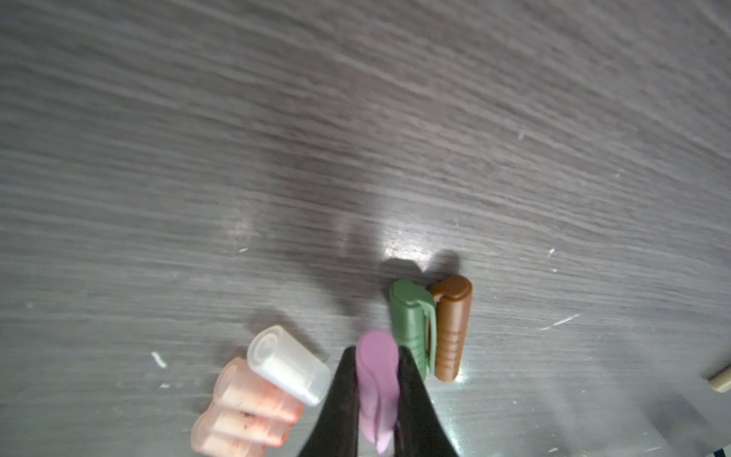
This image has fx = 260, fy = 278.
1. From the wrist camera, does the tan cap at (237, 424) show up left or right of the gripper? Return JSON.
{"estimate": "left"}
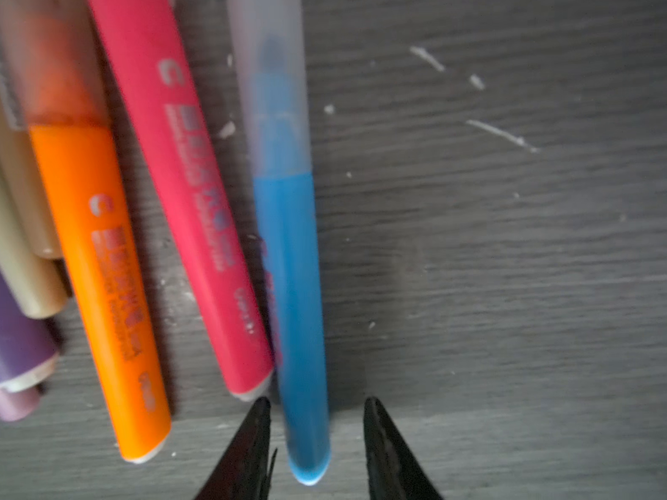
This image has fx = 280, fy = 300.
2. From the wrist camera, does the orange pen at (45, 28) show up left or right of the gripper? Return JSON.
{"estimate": "left"}
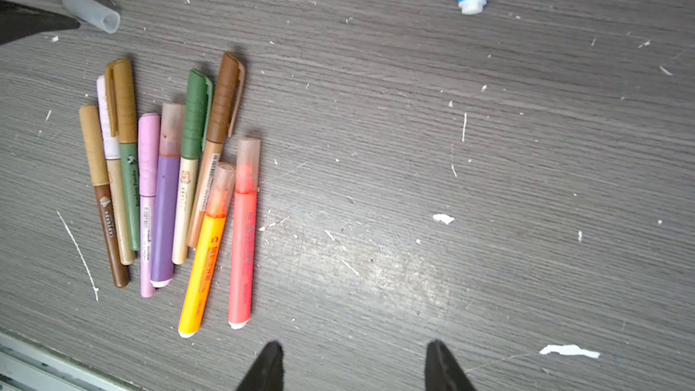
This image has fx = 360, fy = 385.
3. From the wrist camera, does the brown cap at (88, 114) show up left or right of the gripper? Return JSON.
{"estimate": "left"}
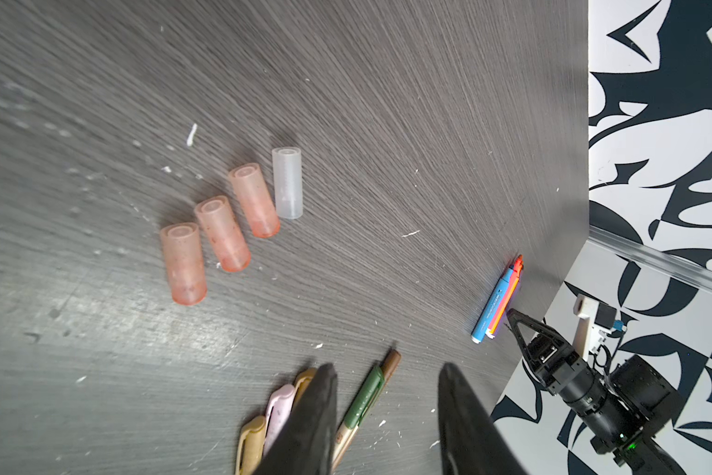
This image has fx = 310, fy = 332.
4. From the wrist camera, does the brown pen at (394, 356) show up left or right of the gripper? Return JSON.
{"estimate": "right"}
